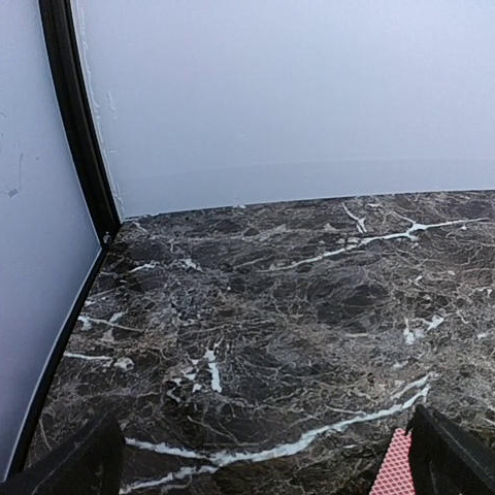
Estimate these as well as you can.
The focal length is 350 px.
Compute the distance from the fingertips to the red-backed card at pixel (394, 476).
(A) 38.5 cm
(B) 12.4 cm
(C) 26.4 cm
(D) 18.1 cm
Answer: (B) 12.4 cm
